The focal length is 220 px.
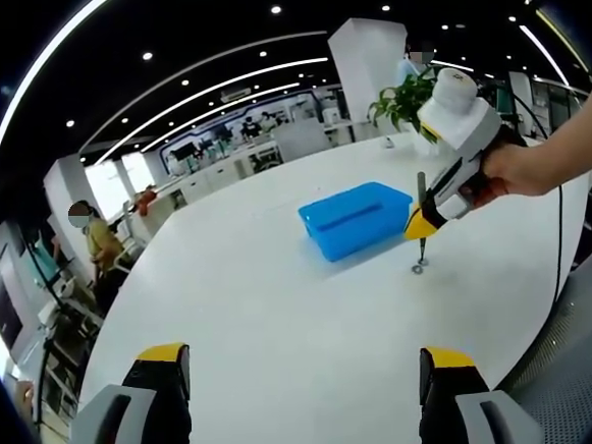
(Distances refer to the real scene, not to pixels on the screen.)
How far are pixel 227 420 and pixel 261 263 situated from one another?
0.872 feet

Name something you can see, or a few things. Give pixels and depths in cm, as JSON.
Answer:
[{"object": "tweezers", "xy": [421, 248], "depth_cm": 25.2}]

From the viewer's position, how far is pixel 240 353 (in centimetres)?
21.7

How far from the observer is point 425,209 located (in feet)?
0.65

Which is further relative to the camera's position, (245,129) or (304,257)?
(245,129)

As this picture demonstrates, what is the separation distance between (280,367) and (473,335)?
8.19 inches

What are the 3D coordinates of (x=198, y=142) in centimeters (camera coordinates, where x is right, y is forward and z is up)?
(-260.7, 506.0, 218.3)

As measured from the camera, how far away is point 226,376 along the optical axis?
19.1cm

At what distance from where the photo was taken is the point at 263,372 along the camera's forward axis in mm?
188

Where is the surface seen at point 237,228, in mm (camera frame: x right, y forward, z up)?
(-152, 548, -16)

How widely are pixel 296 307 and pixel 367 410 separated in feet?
0.52

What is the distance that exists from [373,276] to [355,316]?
6.7 centimetres

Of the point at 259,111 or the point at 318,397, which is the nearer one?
the point at 318,397

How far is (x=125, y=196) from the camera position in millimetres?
4567

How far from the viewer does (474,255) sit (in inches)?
8.87

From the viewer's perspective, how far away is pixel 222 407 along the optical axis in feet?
0.51

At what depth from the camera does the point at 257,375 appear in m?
0.19

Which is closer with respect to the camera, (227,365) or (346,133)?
(227,365)
